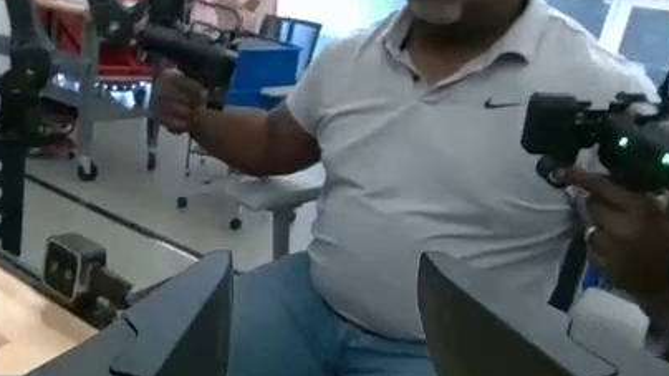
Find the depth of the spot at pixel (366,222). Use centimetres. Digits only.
75.6
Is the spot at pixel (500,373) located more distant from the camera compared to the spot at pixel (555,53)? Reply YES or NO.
NO
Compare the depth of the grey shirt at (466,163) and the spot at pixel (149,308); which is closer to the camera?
spot at pixel (149,308)
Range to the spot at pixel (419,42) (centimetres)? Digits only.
72.5
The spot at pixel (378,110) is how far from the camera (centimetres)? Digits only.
74.4
